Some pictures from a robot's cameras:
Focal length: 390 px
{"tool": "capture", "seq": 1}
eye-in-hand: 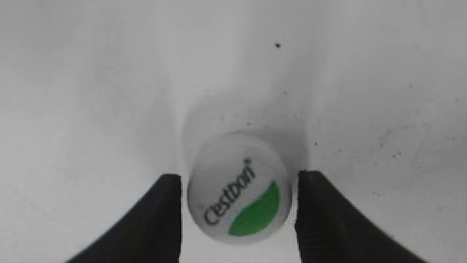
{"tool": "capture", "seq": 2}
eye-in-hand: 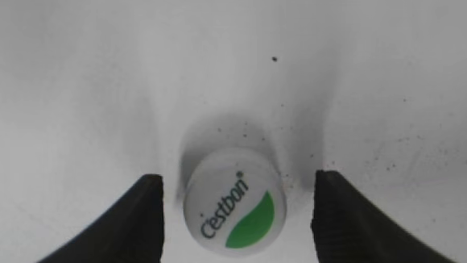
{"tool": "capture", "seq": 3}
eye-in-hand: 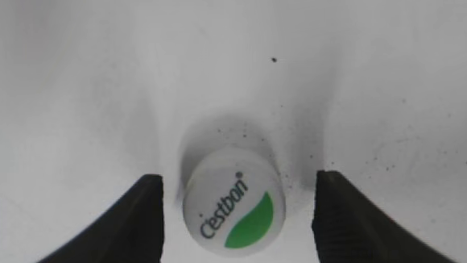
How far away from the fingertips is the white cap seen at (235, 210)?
0.9 centimeters
